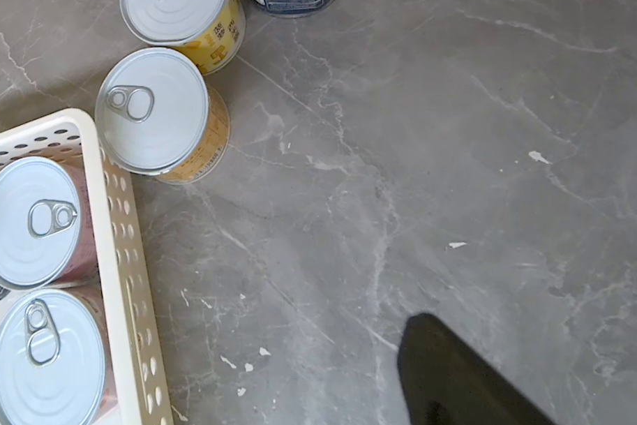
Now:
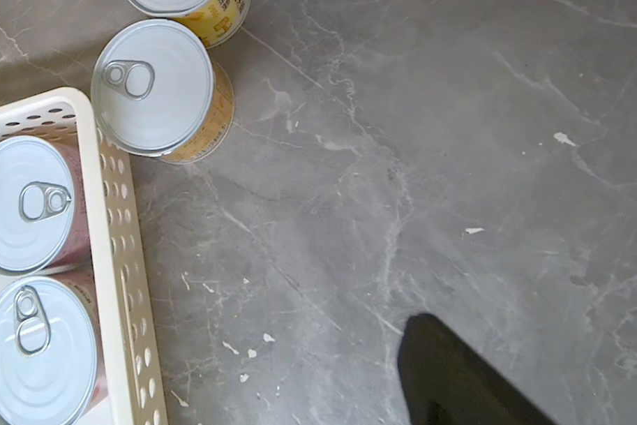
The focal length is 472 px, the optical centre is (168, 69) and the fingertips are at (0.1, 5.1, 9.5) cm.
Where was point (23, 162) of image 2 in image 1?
[32, 182]
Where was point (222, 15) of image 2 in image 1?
[217, 44]
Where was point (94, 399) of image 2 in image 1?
[102, 407]
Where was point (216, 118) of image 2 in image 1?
[212, 140]
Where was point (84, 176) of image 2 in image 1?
[90, 193]
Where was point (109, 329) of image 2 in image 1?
[117, 336]
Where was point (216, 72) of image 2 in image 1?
[212, 97]
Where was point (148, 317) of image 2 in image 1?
[153, 329]
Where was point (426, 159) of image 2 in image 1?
[411, 177]
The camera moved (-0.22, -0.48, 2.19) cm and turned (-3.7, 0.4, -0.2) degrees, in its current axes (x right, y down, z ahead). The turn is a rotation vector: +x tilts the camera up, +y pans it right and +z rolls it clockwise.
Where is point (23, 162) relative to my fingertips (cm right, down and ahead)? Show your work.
Same point in image 1: (32, 182)
Lens distortion: small, but non-square pixels can throw off triangulation
Estimated depth ≈ 28.4 cm
Right of the camera ≈ -8.7 cm
Down from the camera ≈ 5.3 cm
From the fingertips = (right, down, depth) − fingertips = (-8.7, 5.3, 28.4) − (0.1, 5.1, 9.5) = (-8.8, 0.2, 18.9) cm
Between the fingers? no
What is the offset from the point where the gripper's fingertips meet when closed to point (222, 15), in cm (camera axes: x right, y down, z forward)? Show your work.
Same point in image 1: (217, 44)
Lens distortion: small
With the camera's turn undone = (217, 44) rotated by (3.7, -0.4, 0.2) degrees = (214, 13)
Parallax in x = 214 − 222 = -8 px, too small to triangulate
Estimated depth ≈ 30.2 cm
Right of the camera ≈ 3.5 cm
Down from the camera ≈ -3.2 cm
From the fingertips = (right, down, depth) − fingertips = (3.5, -3.2, 30.2) − (0.1, 5.1, 9.5) = (3.4, -8.3, 20.7) cm
Between the fingers? no
